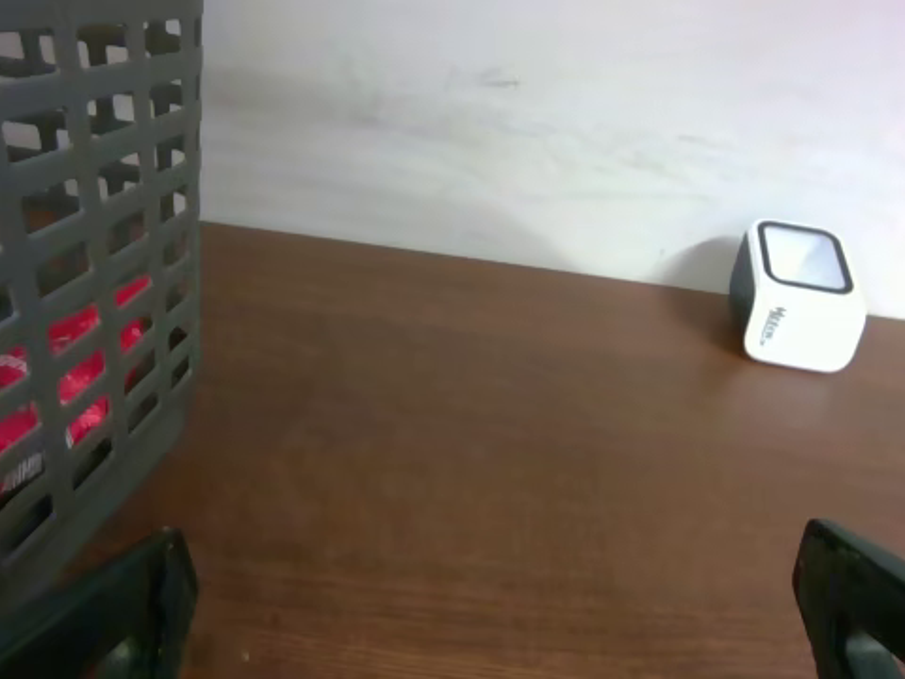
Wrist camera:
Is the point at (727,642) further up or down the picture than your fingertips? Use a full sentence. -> In the picture, the point at (727,642) appears further down.
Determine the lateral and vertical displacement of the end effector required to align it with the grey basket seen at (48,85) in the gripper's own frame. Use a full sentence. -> The sideways and vertical offset from the gripper's axis to the grey basket seen at (48,85) is 0.138 m to the left and 0.061 m up.
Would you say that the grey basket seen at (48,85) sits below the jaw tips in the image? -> No.
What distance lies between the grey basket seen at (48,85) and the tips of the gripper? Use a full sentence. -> From the end effector fingertips to the grey basket it is 0.199 m.
